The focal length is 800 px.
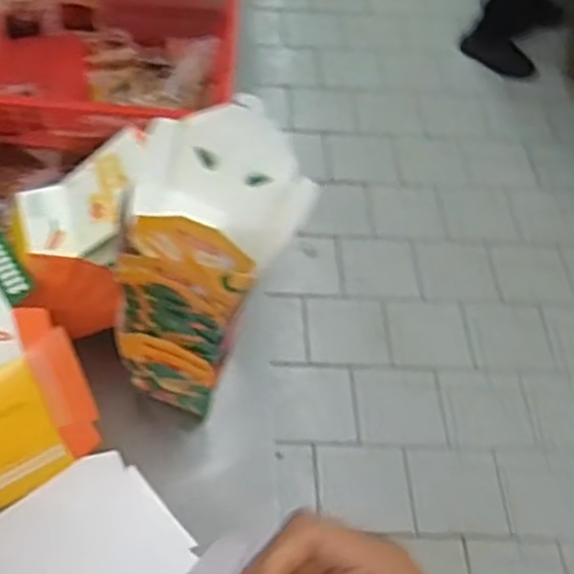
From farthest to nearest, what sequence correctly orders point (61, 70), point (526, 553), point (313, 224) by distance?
point (313, 224)
point (526, 553)
point (61, 70)

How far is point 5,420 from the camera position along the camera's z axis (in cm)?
76.0

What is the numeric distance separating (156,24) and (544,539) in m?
1.311

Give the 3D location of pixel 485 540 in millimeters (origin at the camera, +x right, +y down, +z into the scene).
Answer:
(417, 538, 1734)

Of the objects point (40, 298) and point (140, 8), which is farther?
point (140, 8)

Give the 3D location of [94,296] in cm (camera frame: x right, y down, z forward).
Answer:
(-20.2, 1.0, 82.0)

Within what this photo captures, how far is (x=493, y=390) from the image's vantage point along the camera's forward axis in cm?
197.6

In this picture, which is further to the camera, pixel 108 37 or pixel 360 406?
pixel 360 406

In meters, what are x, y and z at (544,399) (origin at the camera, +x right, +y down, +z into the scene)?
(0.615, 0.272, 1.985)

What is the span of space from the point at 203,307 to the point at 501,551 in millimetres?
1296

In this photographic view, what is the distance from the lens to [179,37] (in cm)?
126.3

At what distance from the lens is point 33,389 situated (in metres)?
0.772

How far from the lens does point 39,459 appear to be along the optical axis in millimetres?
785

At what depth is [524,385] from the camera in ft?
6.536

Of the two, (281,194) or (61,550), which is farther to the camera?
(61,550)

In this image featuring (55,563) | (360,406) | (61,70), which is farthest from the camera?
(360,406)

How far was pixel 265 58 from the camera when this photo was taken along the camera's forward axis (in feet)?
9.382

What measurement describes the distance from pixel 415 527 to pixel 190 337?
1.155 metres

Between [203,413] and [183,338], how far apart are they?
0.124 metres

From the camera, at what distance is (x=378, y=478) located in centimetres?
175.8

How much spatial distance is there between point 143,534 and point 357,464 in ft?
3.363

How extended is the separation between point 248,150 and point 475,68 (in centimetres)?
231.4

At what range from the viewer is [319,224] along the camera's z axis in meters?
2.233
